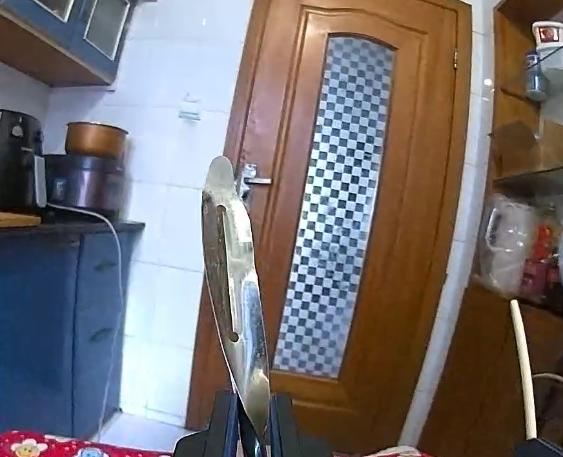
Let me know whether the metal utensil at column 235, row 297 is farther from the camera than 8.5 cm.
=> yes
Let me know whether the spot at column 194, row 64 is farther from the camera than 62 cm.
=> yes
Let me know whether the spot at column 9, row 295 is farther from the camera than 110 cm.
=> no
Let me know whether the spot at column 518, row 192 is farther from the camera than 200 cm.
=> no
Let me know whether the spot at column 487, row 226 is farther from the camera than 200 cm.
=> no
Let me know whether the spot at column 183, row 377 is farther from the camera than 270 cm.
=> no
